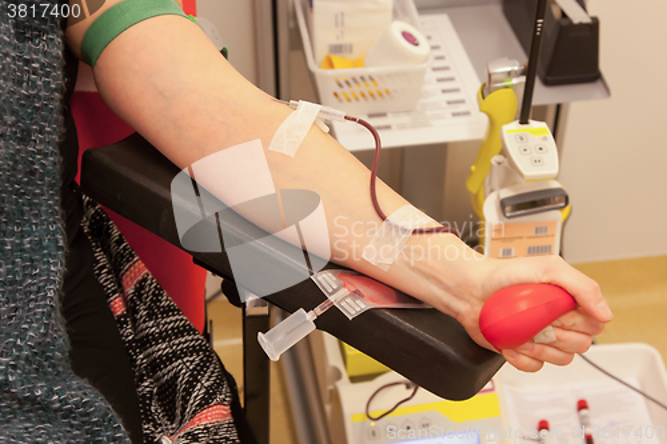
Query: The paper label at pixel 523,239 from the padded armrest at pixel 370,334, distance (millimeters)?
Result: 435
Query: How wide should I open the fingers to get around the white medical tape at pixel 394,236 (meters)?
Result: 0.025
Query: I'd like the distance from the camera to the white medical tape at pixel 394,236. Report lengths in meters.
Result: 0.749
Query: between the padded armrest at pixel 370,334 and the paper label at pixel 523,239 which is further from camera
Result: paper label
